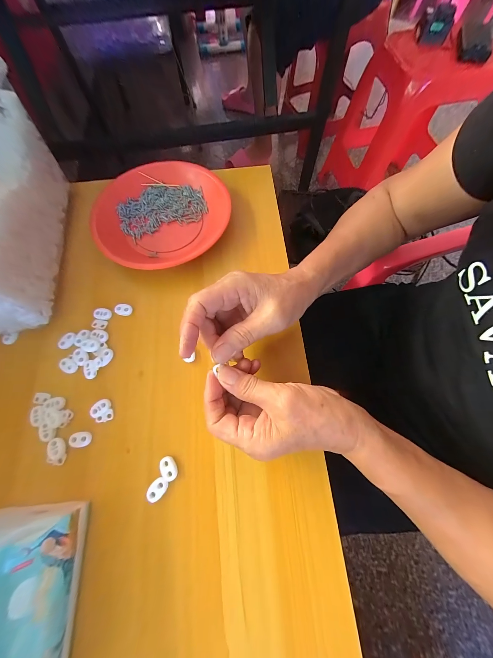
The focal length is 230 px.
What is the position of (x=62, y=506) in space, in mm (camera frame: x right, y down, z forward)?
(-175, 168, 217)

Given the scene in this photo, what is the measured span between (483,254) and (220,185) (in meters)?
0.328

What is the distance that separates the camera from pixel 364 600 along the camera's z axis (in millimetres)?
592

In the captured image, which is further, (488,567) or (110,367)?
(110,367)

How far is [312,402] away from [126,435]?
0.671ft

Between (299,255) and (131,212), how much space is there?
37.8 cm

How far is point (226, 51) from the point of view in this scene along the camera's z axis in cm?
151.6

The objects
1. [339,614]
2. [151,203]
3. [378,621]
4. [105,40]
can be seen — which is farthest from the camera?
[105,40]

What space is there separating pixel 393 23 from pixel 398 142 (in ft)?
5.154

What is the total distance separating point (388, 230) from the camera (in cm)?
29.6

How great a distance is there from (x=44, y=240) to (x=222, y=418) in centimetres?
31.8

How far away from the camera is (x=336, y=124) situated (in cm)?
91.1

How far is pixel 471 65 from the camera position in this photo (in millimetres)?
600

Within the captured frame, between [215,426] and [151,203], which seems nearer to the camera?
[215,426]

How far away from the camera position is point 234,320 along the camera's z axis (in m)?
0.246

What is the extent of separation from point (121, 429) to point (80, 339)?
12.3 cm

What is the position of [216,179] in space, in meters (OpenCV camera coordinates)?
(-0.046, -0.229, 0.353)

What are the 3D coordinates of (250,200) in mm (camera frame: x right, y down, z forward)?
(6, -200, 358)

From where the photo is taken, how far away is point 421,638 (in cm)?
57.1

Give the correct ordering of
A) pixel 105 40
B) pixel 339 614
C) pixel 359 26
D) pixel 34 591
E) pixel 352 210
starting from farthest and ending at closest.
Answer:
pixel 105 40
pixel 359 26
pixel 352 210
pixel 339 614
pixel 34 591

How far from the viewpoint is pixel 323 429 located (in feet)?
0.584

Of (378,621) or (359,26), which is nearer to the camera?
(378,621)

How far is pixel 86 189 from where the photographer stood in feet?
1.214
